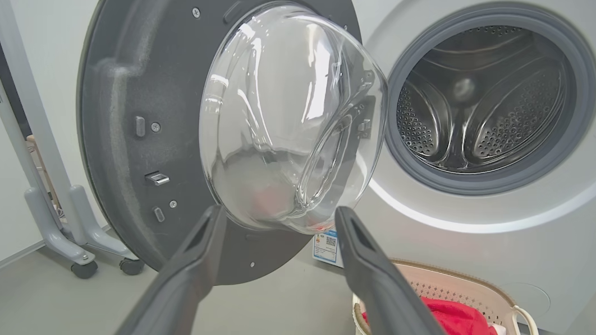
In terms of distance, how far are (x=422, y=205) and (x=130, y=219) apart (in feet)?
1.803

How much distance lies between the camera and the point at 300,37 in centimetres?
29.5

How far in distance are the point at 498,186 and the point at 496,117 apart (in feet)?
1.062

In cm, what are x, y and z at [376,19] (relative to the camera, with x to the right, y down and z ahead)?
(13.9, -26.2, 50.8)

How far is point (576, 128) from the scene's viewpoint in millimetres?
444

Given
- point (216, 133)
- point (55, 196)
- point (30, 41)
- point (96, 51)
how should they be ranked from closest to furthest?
point (96, 51)
point (216, 133)
point (30, 41)
point (55, 196)

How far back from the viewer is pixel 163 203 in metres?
0.233

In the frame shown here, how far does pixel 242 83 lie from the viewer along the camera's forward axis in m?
0.261

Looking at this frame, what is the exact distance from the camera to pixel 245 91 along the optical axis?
26.2 cm

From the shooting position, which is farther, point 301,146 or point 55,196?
point 55,196

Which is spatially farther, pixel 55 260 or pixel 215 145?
pixel 55 260

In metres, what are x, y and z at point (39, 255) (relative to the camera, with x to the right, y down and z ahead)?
(-0.783, 0.263, 0.758)

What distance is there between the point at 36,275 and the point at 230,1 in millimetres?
908

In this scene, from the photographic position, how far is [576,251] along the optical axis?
48.5 centimetres

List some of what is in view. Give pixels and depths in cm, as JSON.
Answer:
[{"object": "door", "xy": [206, 123], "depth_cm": 25.8}, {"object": "wheeled stand", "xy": [81, 209], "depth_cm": 71.4}]

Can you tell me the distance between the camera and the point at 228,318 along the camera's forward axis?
1.971 feet

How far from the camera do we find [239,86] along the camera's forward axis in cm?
26.0

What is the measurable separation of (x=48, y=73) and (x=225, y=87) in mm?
639
